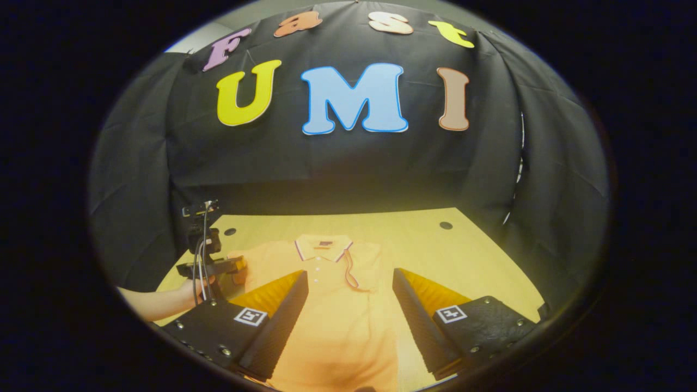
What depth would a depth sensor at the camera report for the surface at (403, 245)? roughly 0.496 m
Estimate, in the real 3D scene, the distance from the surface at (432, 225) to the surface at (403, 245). roughly 0.176 m
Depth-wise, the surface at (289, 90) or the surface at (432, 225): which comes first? the surface at (289, 90)
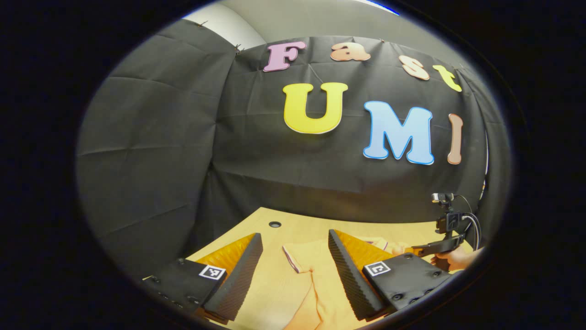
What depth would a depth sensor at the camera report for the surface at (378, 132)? roughly 0.586 m
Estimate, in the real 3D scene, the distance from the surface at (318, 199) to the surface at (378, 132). roughly 0.479 m
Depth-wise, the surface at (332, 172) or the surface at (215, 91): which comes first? the surface at (332, 172)
